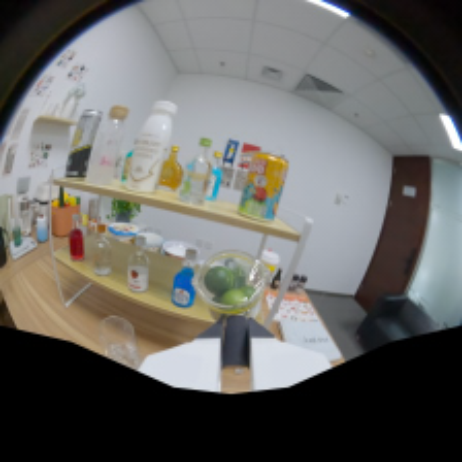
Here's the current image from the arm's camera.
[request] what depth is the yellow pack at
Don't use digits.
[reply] twenty-three centimetres
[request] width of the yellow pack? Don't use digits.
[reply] five centimetres
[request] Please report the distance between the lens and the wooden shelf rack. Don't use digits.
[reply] twenty-two centimetres
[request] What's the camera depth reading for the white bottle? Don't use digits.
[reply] twenty-two centimetres
